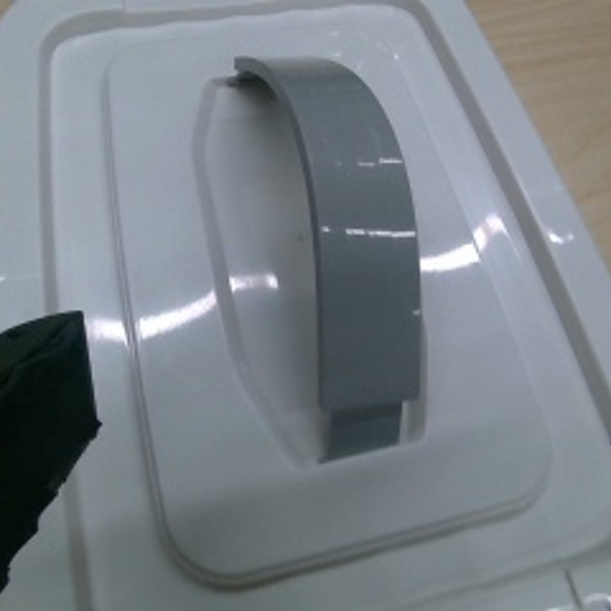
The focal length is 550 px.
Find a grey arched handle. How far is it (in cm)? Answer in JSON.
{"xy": [357, 240], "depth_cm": 11.9}
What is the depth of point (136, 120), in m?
0.175
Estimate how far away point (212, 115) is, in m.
0.178
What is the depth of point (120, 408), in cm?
13.7
